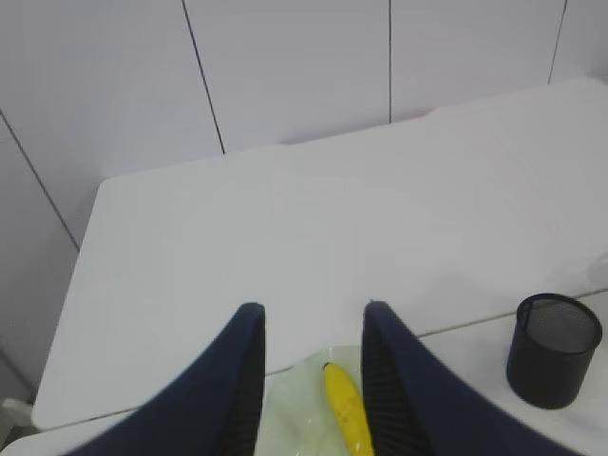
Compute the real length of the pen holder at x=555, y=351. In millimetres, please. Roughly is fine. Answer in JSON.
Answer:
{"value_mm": 127}
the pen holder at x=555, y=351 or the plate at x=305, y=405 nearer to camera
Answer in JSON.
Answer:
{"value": "pen holder"}
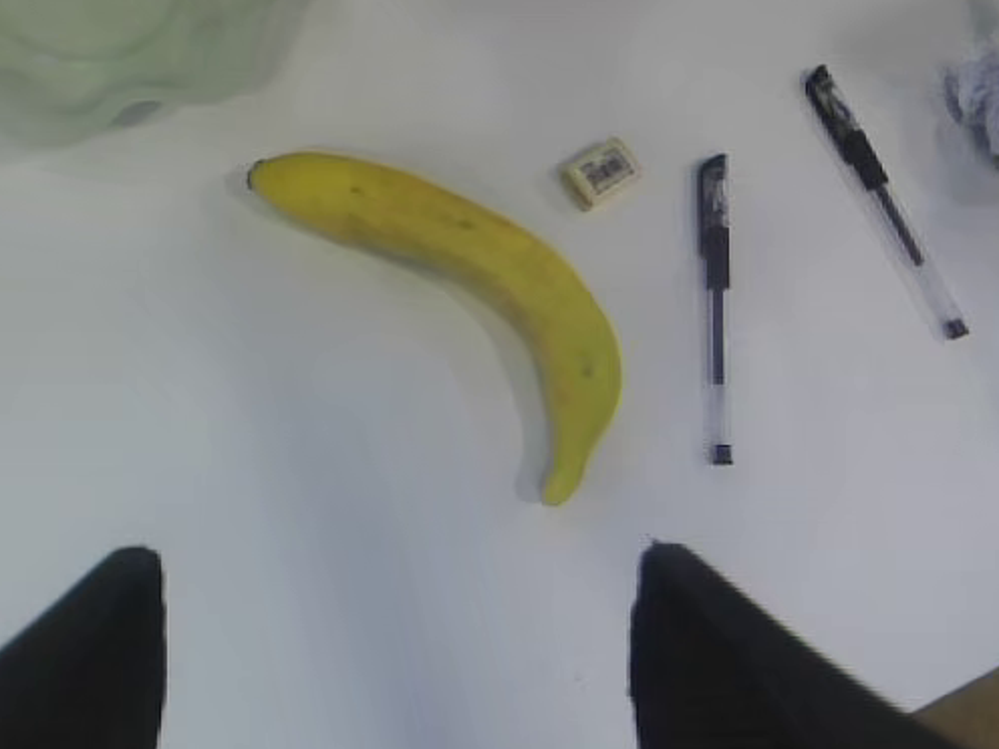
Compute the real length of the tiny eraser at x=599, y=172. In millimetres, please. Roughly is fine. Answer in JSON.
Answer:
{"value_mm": 35}
